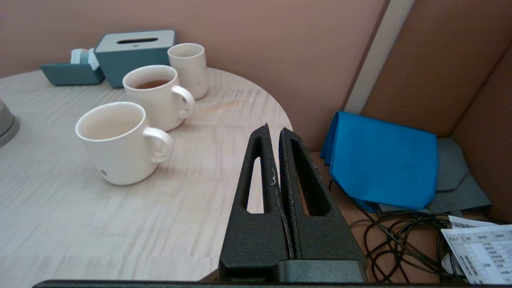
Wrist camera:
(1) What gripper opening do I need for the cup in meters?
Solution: 0.095 meters
